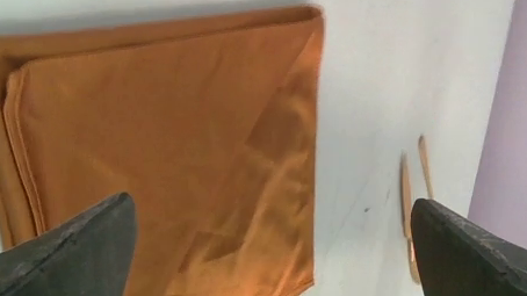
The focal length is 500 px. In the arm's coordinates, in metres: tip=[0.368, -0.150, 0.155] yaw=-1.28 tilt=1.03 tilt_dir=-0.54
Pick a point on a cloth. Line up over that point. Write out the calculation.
Cloth: at (159, 112)
Spot straight below the gripper: (48, 141)
Offset right in the picture ≈ 0.066 m
Offset up in the picture ≈ 0.004 m
Picture right, in the arm's axes = (cos(yaw), sin(yaw)) = (cos(-1.28), sin(-1.28)) = (0.287, -0.958)
Picture up, in the arm's axes = (-sin(yaw), cos(yaw)) = (0.958, 0.287)
Move = offset right × picture right + offset up × picture up = 0.066 × (0.287, -0.958) + 0.004 × (0.958, 0.287) = (0.023, -0.062) m
Goal = tip + move = (0.368, -0.150) + (0.023, -0.062) = (0.391, -0.212) m
Distance to move = √(0.023² + (-0.062)²) = 0.066 m
Lined up before the move (within 0.02 m)? 0.066 ≥ 0.02, so no
